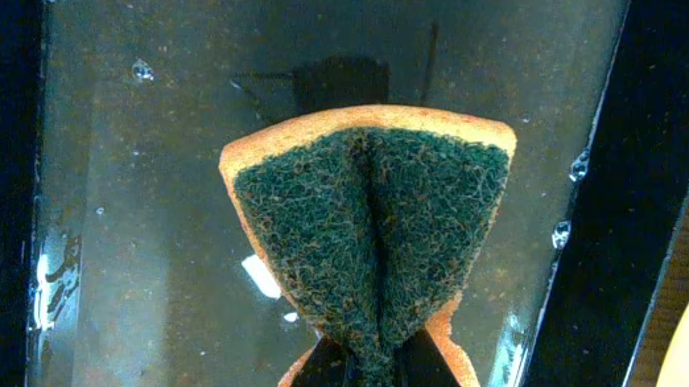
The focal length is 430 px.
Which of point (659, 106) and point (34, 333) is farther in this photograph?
point (34, 333)

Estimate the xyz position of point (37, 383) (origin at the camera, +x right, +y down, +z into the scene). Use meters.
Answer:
(-0.105, 0.065, 0.156)

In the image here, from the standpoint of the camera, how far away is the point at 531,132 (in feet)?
0.454

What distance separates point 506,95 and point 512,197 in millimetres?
35

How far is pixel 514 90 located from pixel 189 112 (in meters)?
0.104

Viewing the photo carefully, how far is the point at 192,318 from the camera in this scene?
15.2 cm

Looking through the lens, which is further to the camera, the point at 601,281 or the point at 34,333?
the point at 34,333

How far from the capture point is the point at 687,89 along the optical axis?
0.104m

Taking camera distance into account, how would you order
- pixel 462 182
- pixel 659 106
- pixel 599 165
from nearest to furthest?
pixel 462 182, pixel 659 106, pixel 599 165

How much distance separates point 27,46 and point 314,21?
0.080m

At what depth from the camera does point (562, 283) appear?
0.144 meters

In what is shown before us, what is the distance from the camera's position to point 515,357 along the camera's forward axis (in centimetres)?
15.8

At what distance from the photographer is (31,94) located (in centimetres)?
12.9

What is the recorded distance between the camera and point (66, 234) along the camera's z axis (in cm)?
14.4

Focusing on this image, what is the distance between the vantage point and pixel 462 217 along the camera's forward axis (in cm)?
7.9

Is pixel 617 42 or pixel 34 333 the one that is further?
pixel 34 333

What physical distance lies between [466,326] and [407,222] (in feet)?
0.300

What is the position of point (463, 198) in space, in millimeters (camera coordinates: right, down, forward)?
(22, 1, 79)

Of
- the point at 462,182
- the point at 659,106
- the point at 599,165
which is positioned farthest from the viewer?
the point at 599,165

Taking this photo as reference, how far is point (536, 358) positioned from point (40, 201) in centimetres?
17.6

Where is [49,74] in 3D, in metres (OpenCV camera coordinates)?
(-0.087, -0.035, 0.132)

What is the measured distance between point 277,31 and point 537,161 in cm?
9.5

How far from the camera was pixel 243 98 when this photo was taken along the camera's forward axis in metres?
0.135
